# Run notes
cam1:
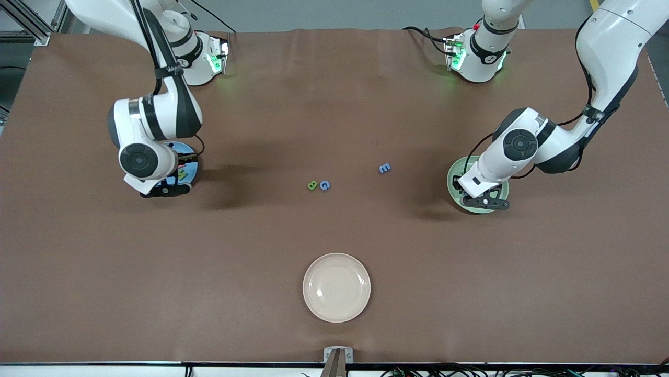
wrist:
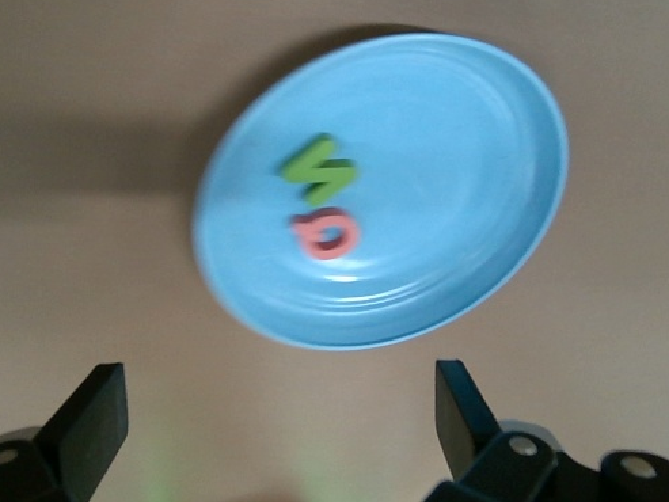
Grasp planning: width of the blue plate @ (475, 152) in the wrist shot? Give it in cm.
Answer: 19.5
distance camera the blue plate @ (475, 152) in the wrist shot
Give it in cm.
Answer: 28.8
